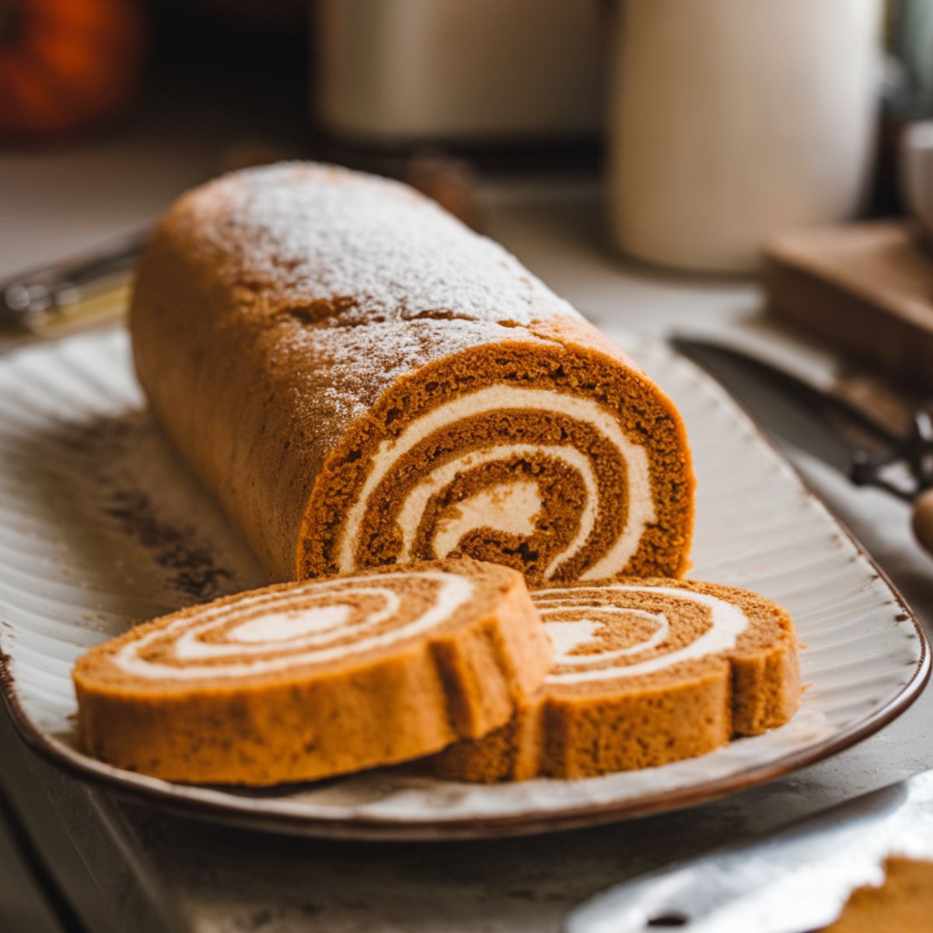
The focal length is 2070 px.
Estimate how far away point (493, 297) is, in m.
0.49
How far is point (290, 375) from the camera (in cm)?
49.0
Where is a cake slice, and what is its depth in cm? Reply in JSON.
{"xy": [316, 675], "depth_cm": 39.1}
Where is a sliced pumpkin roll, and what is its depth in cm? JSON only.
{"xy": [396, 388], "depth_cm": 45.6}
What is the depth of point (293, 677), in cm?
39.1
